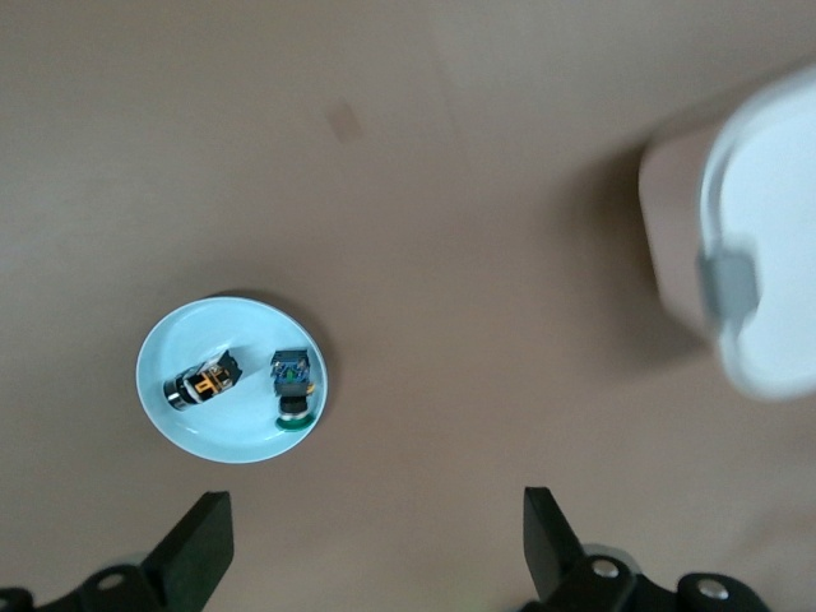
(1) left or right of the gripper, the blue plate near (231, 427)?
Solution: I'd say left.
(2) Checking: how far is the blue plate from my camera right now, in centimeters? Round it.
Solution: Around 53cm.
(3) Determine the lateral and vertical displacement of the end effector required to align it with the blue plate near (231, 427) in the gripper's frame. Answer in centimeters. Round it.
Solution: Shift 19cm left and 10cm down.
